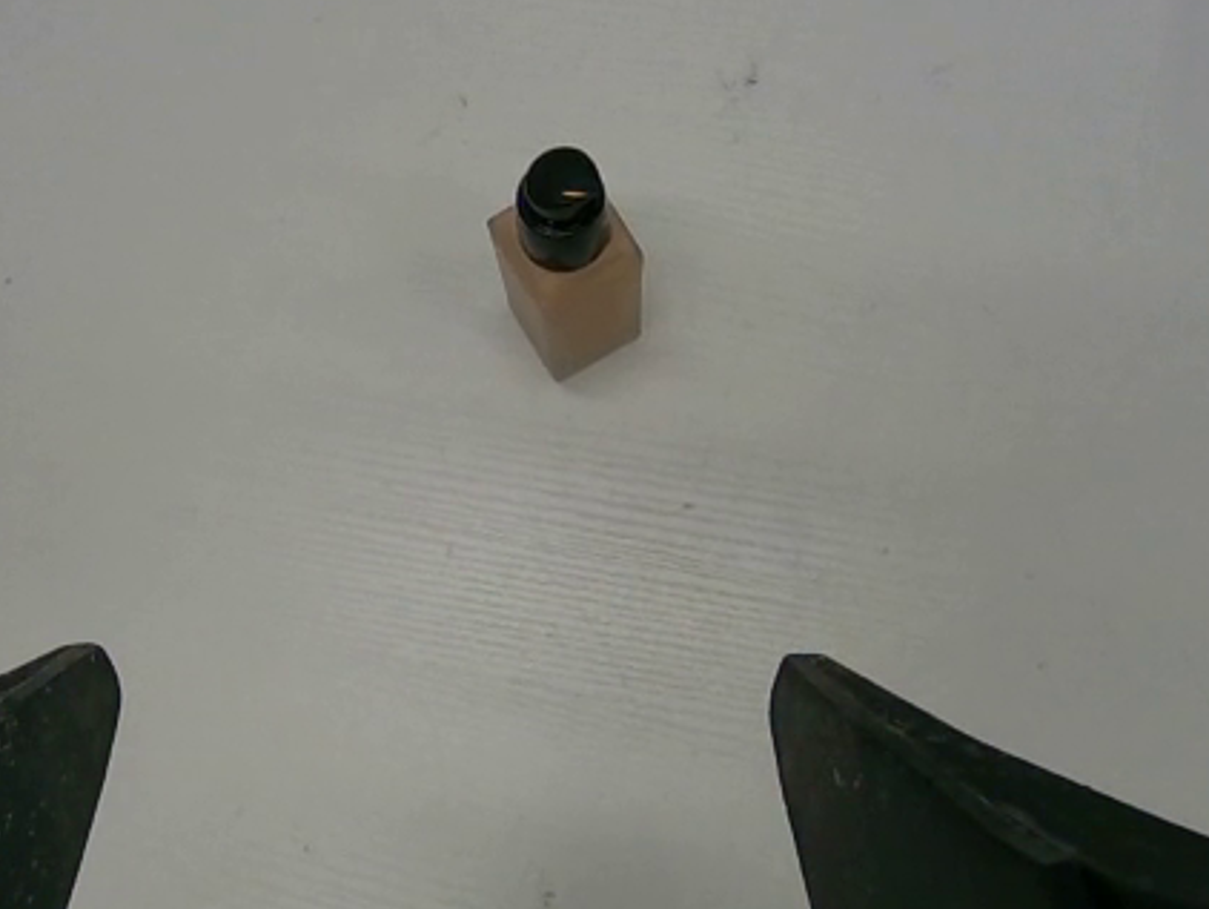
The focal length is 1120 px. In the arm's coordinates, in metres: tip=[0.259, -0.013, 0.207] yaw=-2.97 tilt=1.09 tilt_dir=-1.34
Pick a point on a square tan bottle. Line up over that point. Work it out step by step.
Square tan bottle: pixel (568, 256)
Spot straight below the gripper: (530, 730)
Offset right in the image ≈ 0.014 m
Offset up in the image ≈ 0.112 m
Image right, in the arm's axes = (cos(yaw), sin(yaw)) = (cos(-2.97), sin(-2.97)) = (-0.985, -0.171)
Image up, in the arm's axes = (-sin(yaw), cos(yaw)) = (0.171, -0.985)
Move = offset right × image right + offset up × image up = 0.014 × (-0.985, -0.171) + 0.112 × (0.171, -0.985) = (0.005, -0.113) m
Goal = tip + move = (0.259, -0.013) + (0.005, -0.113) = (0.264, -0.126) m
Length of the move = √(0.005² + (-0.113)²) = 0.113 m
Already lined up (within 0.02 m)? 0.113 ≥ 0.02, so no
